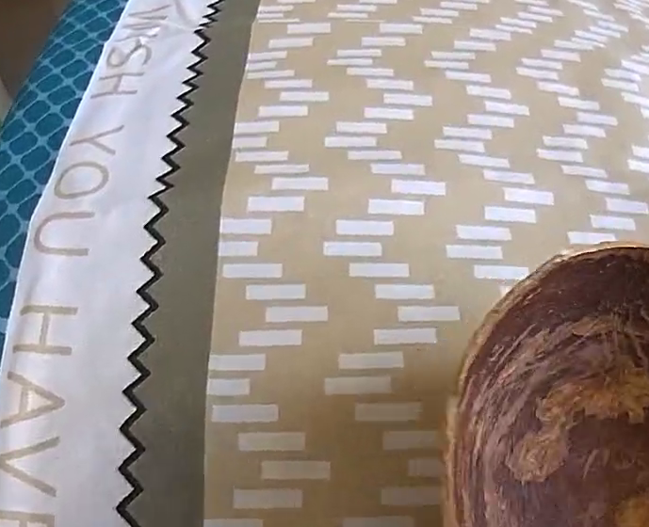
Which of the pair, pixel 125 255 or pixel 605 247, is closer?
pixel 605 247

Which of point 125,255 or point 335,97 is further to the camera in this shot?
point 335,97

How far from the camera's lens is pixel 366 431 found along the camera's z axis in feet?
0.439

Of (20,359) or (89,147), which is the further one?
(89,147)

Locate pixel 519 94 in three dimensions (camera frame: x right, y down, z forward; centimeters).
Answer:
(6.8, -6.5, 19.9)

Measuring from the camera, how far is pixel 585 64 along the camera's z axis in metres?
0.213

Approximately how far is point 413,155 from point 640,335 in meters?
0.089

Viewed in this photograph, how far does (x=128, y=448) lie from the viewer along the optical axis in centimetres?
13.2

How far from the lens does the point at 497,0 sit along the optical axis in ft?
0.784

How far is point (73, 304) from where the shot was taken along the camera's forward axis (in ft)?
0.502

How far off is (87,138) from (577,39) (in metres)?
0.199

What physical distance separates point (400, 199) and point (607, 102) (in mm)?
100

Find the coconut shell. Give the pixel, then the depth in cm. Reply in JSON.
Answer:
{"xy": [630, 479], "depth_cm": 12.3}

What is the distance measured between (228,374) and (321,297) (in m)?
0.032

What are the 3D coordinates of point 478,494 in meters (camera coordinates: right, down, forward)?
(0.031, 0.047, 0.109)

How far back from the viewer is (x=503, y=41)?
21.8 cm

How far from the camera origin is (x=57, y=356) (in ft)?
0.475

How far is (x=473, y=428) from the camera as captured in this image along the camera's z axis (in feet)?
0.361
